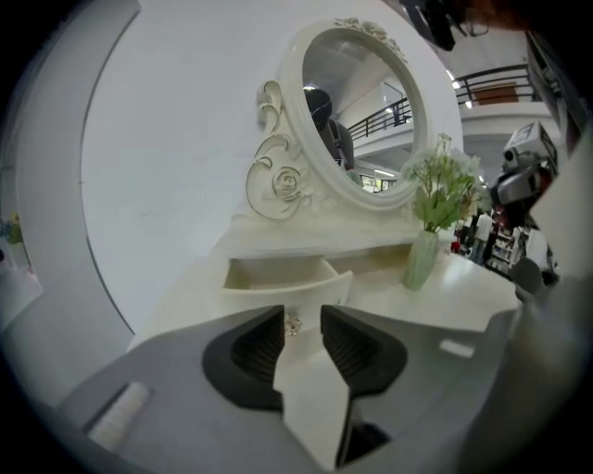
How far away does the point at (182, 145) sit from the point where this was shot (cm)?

~21.9 cm

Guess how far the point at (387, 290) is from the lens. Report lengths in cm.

~24.3 cm

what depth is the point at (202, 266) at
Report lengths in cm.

~28.7 cm

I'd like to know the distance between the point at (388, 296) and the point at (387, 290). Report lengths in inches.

~0.8 in

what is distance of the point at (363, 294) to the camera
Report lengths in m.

~0.236 m

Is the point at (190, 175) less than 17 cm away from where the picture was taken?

no

